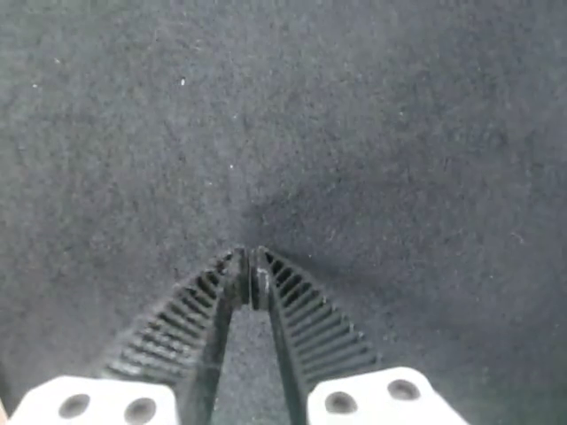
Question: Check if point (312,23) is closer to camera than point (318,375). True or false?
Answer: False.

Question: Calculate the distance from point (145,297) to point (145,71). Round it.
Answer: About 8 centimetres.

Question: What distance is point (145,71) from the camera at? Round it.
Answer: About 13 centimetres.

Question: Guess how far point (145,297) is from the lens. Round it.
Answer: About 14 centimetres.

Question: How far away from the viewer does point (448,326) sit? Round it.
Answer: About 14 centimetres.

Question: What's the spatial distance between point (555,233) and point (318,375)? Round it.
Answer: About 10 centimetres.

